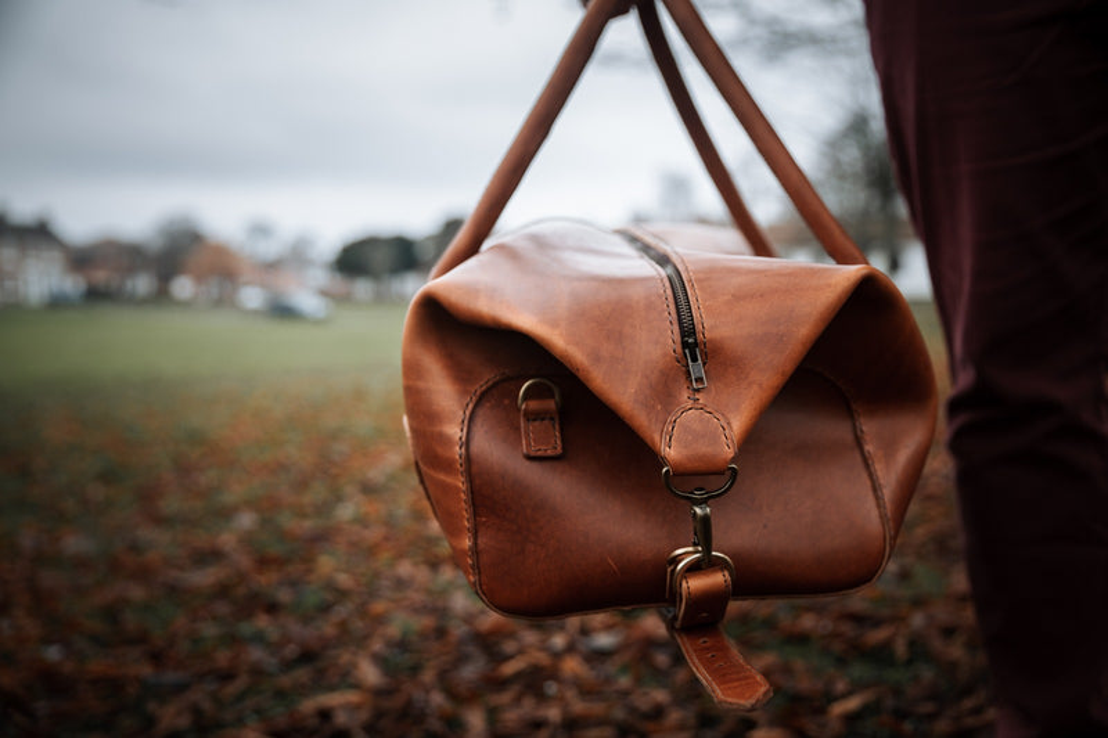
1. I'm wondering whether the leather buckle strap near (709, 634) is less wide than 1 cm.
no
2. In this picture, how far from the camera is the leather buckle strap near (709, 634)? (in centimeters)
42.7 cm
